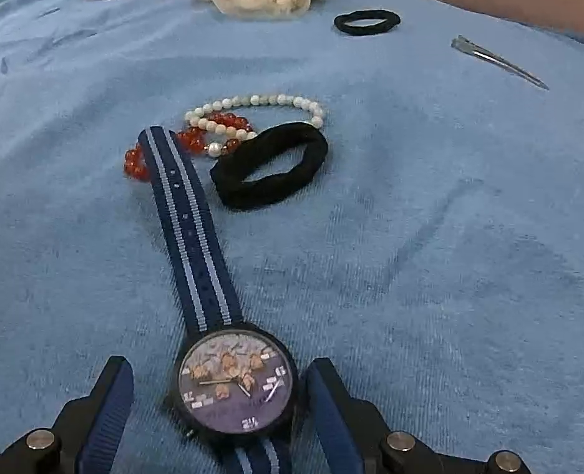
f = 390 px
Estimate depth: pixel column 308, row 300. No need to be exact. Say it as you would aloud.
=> Fourteen centimetres
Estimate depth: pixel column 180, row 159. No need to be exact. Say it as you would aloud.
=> Seventeen centimetres
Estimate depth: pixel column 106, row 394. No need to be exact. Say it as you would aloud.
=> Eight centimetres
